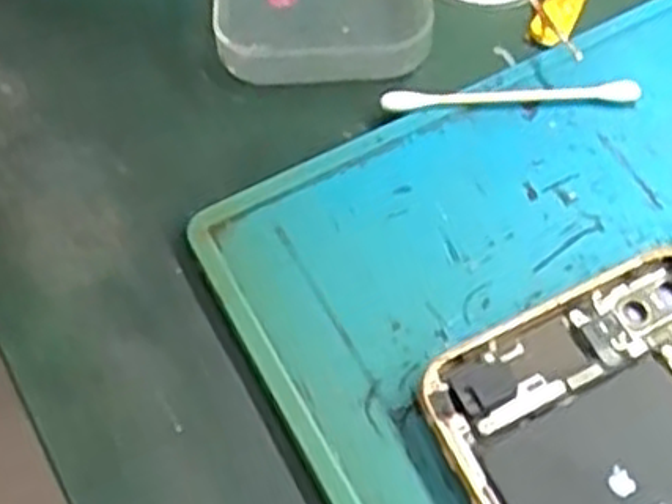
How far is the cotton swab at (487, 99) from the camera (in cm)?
26.7
